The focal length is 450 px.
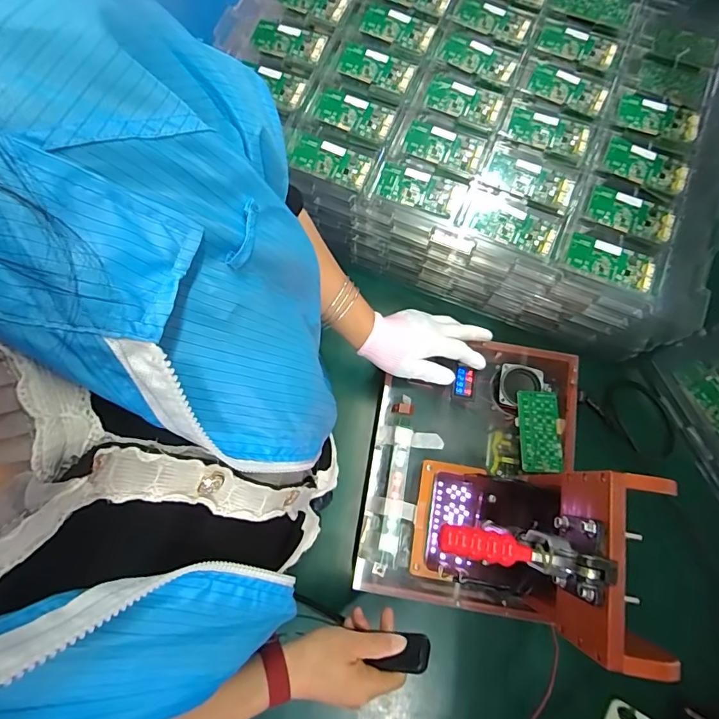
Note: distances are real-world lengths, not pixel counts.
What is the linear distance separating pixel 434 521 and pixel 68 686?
372 millimetres

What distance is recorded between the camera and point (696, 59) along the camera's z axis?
1.878 ft

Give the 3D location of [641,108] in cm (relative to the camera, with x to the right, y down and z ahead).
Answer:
(34.3, -30.5, 54.4)

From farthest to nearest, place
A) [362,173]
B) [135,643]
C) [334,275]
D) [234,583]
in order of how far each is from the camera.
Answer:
1. [362,173]
2. [334,275]
3. [234,583]
4. [135,643]

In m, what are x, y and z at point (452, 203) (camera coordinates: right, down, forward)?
(0.109, -0.182, 0.521)

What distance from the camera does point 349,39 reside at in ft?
1.901

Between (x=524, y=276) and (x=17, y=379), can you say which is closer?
(x=17, y=379)

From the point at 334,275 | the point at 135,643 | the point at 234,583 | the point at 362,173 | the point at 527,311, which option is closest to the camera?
the point at 135,643

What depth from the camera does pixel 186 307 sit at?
0.217 metres

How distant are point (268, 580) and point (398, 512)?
237 mm

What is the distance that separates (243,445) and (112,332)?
0.339 feet

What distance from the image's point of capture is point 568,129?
0.540 m

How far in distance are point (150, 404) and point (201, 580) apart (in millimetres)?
105

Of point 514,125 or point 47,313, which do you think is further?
point 514,125

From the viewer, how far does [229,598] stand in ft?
0.806

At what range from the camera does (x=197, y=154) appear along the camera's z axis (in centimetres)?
21.4

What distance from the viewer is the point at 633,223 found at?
511 millimetres

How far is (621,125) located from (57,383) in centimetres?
63.7

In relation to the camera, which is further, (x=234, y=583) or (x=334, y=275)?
(x=334, y=275)

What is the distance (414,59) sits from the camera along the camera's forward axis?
0.572 m

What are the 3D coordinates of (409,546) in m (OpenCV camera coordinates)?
(0.056, 0.208, 0.498)

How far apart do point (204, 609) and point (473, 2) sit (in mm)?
735

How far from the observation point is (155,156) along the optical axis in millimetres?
198
